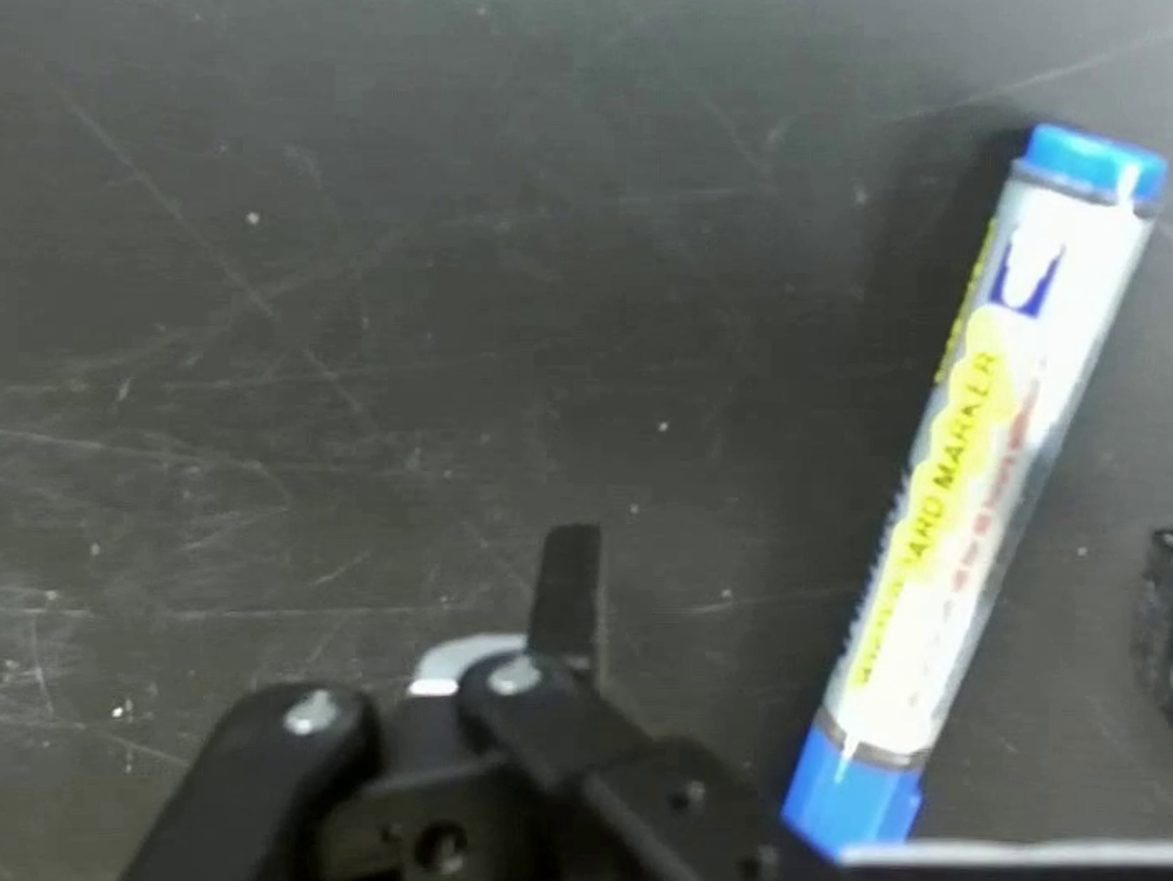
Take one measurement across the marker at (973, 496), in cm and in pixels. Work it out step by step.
Actual size ≈ 1.7 cm
Edges: (906, 470), (1026, 518)
Size in the image = √((1026 - 906)² + (518 - 470)²) = 129 px
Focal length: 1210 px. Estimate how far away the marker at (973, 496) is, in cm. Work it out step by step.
Distance from the camera = focal length · actual size / size in the image = 1210 · 1.7 / 129 = 15.9 cm
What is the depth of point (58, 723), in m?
0.204
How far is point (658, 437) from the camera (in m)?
0.181
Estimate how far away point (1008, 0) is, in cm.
15.7
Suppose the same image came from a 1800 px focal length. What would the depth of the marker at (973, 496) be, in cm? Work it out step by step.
Distance from the camera = focal length · actual size / size in the image = 1800 · 1.7 / 129 = 23.7 cm
